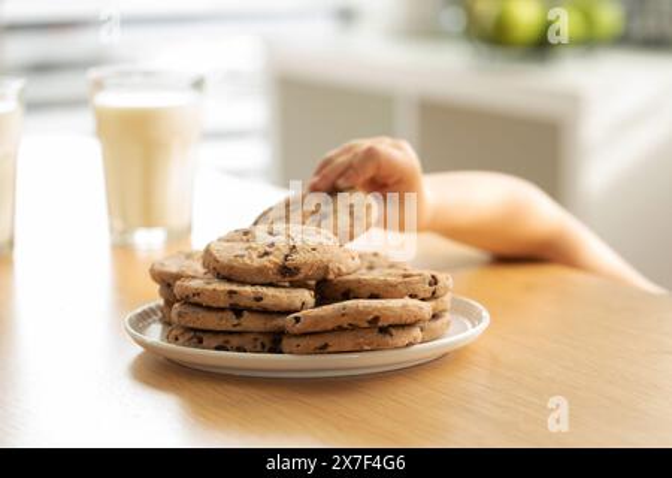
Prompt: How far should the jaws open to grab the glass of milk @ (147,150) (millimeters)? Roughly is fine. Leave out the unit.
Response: 69

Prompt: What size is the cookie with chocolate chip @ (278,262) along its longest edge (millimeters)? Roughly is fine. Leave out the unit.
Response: 82

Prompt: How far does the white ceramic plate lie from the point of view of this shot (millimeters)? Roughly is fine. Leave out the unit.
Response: 999

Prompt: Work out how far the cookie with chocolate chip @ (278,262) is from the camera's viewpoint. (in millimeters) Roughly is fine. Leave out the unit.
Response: 999

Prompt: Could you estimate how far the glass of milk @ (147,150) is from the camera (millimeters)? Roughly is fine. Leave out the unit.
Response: 1391

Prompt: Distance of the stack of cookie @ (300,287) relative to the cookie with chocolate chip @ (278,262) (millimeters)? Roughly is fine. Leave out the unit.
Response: 23

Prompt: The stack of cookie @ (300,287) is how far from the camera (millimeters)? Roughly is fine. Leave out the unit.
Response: 1014

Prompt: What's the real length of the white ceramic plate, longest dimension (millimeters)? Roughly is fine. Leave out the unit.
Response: 185

